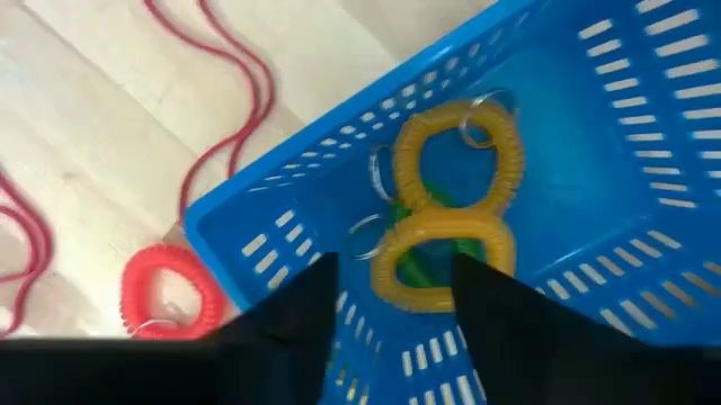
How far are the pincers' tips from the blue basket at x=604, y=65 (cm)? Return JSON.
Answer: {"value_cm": 10.6}
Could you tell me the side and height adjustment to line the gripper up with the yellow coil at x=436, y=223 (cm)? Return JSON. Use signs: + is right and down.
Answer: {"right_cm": 1.5, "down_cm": -0.5}
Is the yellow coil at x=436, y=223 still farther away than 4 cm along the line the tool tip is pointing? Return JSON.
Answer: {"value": false}
